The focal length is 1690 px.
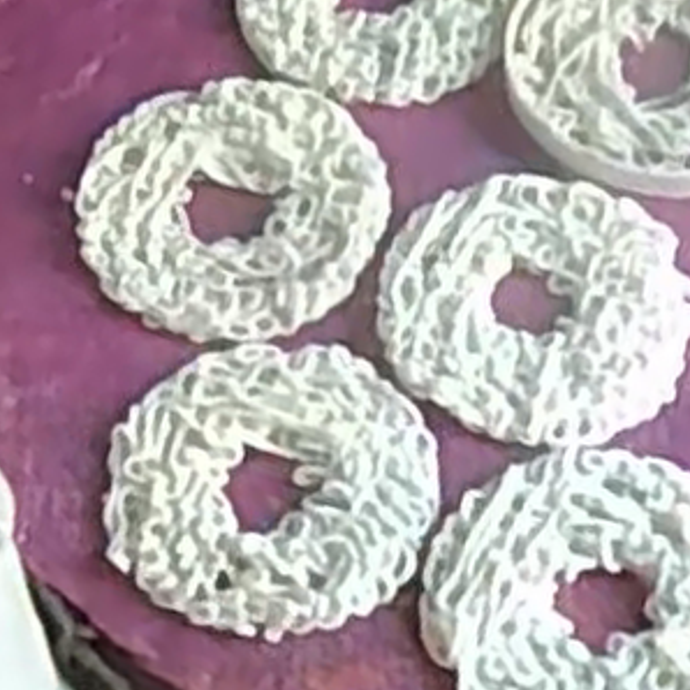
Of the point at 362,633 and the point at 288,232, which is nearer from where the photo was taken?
the point at 362,633

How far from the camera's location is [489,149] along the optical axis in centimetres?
46.5

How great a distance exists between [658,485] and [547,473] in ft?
0.087

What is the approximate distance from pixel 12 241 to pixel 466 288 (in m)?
0.123

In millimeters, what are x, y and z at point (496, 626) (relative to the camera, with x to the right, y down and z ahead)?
(35, 65, 391)

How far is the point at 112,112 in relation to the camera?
0.472m

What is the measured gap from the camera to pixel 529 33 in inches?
18.83

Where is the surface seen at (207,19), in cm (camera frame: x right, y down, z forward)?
(-4.0, -9.5, 49.5)

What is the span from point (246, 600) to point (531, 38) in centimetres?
18.4

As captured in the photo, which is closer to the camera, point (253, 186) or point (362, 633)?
point (362, 633)

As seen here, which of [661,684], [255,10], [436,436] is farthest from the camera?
[255,10]

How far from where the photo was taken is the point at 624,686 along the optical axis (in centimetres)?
38.0

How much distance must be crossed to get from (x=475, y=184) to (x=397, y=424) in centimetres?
7.7

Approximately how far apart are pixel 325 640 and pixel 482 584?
0.128 feet

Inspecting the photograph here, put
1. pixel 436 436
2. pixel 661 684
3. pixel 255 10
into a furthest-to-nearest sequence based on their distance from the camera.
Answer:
pixel 255 10, pixel 436 436, pixel 661 684

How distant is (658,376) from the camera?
0.426m

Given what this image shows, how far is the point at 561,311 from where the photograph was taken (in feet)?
1.436

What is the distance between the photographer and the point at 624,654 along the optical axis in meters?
0.385

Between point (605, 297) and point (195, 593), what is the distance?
12.9 centimetres

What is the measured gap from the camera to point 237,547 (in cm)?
40.2

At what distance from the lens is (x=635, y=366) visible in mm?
424

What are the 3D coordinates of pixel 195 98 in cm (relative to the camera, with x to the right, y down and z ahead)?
(-4.1, -6.8, 46.8)

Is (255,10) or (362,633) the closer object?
(362,633)
